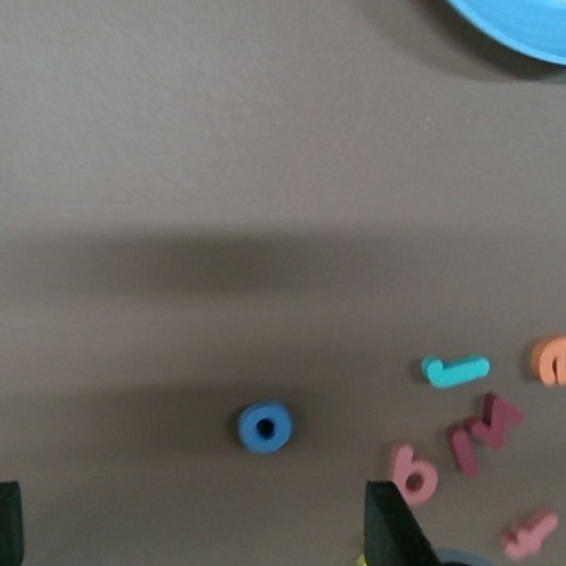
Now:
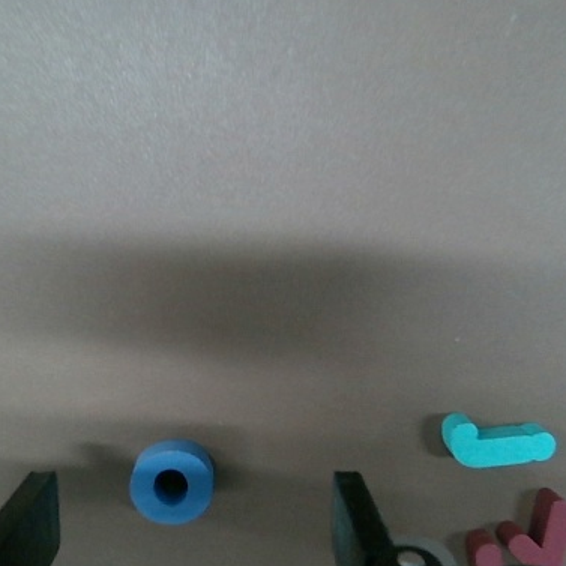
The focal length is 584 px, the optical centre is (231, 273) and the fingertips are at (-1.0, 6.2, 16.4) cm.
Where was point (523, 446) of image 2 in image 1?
[471, 369]
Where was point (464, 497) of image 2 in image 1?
[441, 406]
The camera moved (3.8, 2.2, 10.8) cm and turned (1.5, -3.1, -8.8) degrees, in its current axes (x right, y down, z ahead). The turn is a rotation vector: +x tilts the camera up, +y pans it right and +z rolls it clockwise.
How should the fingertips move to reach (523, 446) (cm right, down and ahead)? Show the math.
Same point in image 1: (471, 369)
Lens distortion: small
Without the rotation = (471, 369) rotated by (-1.5, 3.1, 8.8) degrees = (491, 426)
Disparity in x = 491 - 523 = -32 px
Pixels from centre = 491 - 231 = 260 px
Depth = (focal length · move right - pixels from centre · move ahead) / disparity = (584 · 3.8 - 260 · 10.8) / (-32) = (2219.2 - 2808) / (-32) = -588.8 / (-32) = 18.4 cm
Right of the camera = (x - centre x) · depth / focal length = (523 - 231) · 18.4 / 584 = 9.2 cm
Down from the camera = (y - centre y) · depth / focal length = (446 - 273) · 18.4 / 584 = 5.5 cm
From the fingertips = (right, down, depth) - fingertips = (9.2, 5.5, 18.4) - (-1.0, 6.2, 16.4) = (10.2, -0.7, 2.0) cm
Between the fingers? no
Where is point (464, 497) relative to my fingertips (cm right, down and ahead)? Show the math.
Same point in image 1: (441, 406)
Lens distortion: small
Without the rotation = (441, 406) rotated by (-1.5, 3.1, 8.8) degrees = (454, 459)
Disparity in y = 459 - 497 = -38 px
Pixels from centre = 459 - 273 = 186 px
Depth = (focal length · move down - pixels from centre · move ahead) / disparity = (584 · 2.2 - 186 · 10.8) / (-38) = (1284.8 - 2008.8) / (-38) = -724 / (-38) = 19.1 cm
Right of the camera = (x - centre x) · depth / focal length = (464 - 231) · 19.1 / 584 = 7.6 cm
Down from the camera = (y - centre y) · depth / focal length = (497 - 273) · 19.1 / 584 = 7.3 cm
From the fingertips = (right, down, depth) - fingertips = (7.6, 7.3, 19.1) - (-1.0, 6.2, 16.4) = (8.6, 1.1, 2.7) cm
Between the fingers? no
